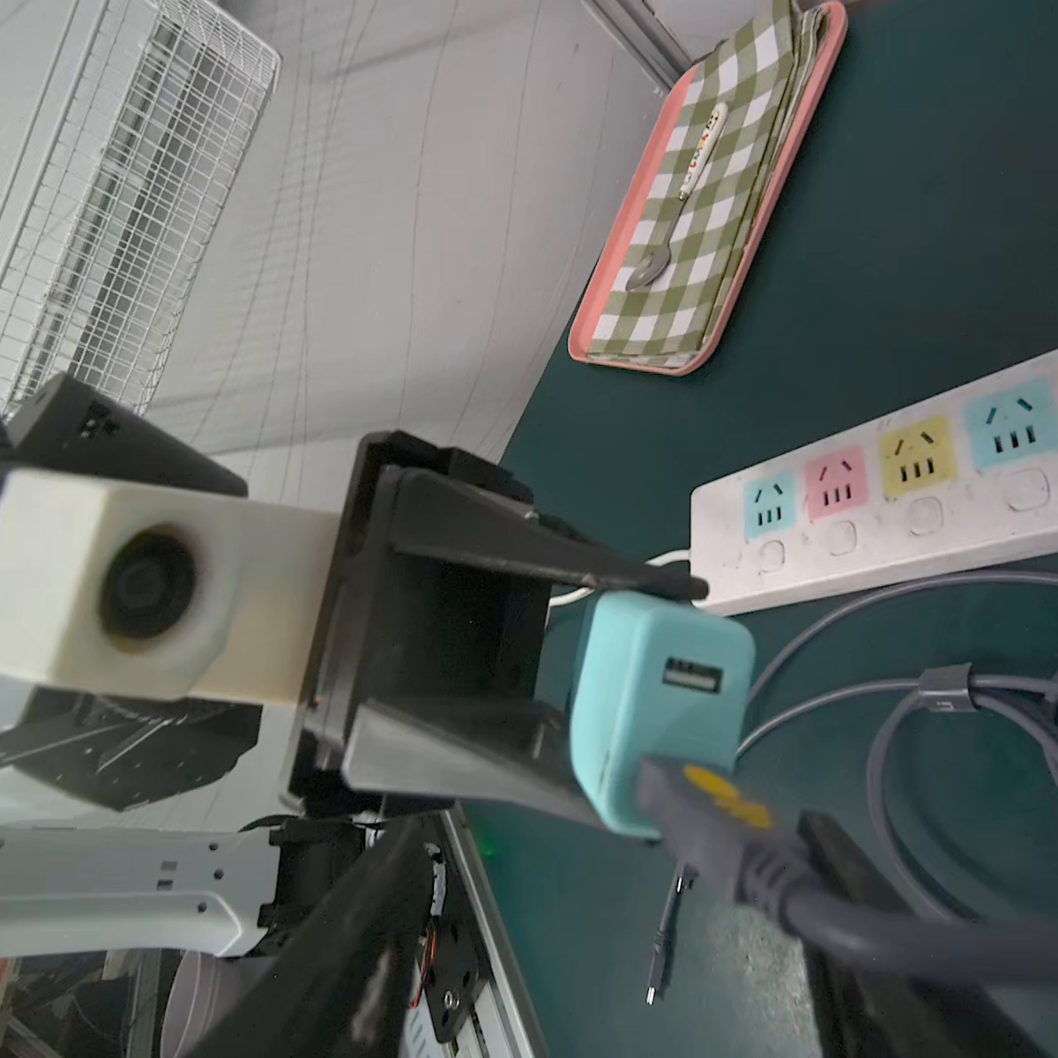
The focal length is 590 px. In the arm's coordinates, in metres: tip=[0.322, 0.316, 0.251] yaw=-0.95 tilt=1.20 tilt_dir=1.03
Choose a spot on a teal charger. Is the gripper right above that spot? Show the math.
Teal charger: pixel (666, 659)
Going straight down, the gripper lands at: (1035, 896)
Gap right in the image: about 0.007 m, after correcting for the viewing angle (in raw pixels, the point is left of the landing spot)
Gap up in the image: about 0.031 m
Image right, in the arm's axes = (cos(yaw), sin(yaw)) = (cos(-0.95), sin(-0.95)) = (0.582, -0.813)
Image up, in the arm's axes = (-sin(yaw), cos(yaw)) = (0.813, 0.582)
Move = gap right * image right + gap up * image up = 0.007 * (0.582, -0.813) + 0.031 * (0.813, 0.582) = (0.029, 0.012) m
Goal = tip + move = (0.322, 0.316) + (0.029, 0.012) = (0.351, 0.328) m
Length of the move = sqrt(0.029^2 + 0.012^2) = 0.031 m
Lined up (within 0.02 m)? 0.031 >= 0.02, so no
